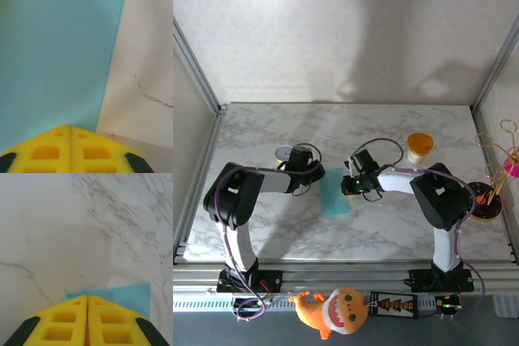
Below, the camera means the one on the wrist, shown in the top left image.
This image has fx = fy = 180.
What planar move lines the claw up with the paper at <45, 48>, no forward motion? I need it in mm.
13 to the left, then 46 up
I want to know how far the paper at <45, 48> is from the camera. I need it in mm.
79
